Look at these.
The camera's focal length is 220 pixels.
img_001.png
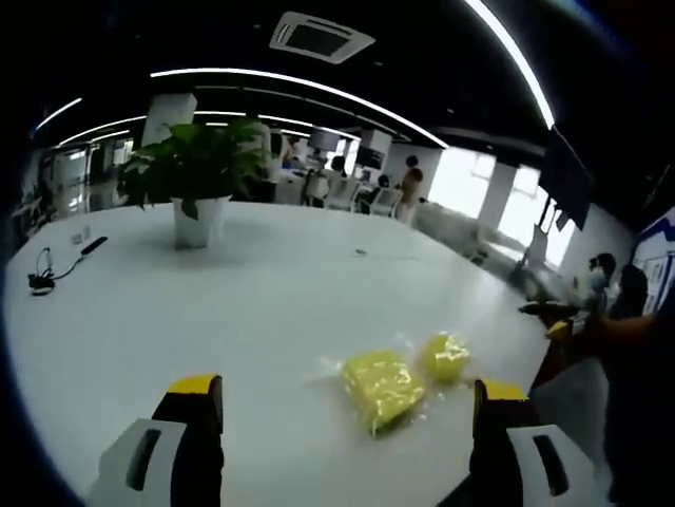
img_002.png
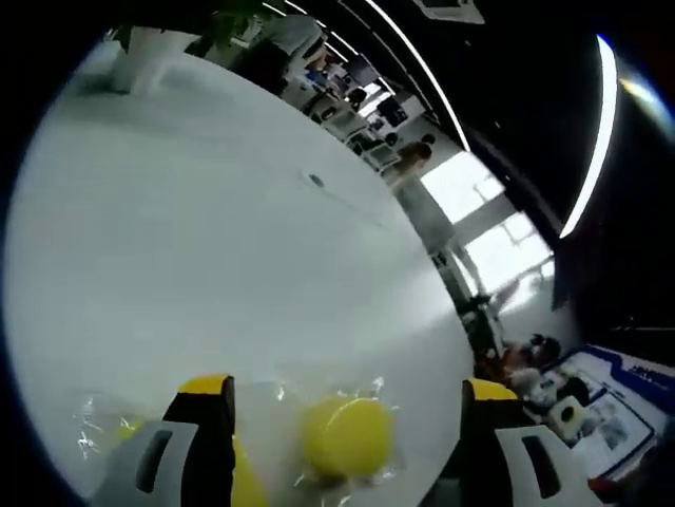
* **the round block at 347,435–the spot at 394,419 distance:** 139 millimeters
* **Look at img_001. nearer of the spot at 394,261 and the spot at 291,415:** the spot at 291,415
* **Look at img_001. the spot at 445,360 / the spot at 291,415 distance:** 217 millimeters
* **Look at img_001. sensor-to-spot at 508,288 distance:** 826 millimeters
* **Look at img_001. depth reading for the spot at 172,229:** 503 millimeters
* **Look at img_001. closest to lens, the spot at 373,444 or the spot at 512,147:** the spot at 373,444
